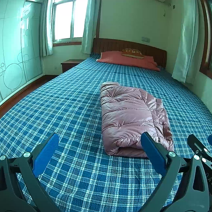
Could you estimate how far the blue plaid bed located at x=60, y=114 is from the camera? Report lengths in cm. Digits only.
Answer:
41.4
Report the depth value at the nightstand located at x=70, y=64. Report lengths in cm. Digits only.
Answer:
169.4
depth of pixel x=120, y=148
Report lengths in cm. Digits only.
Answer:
27.2
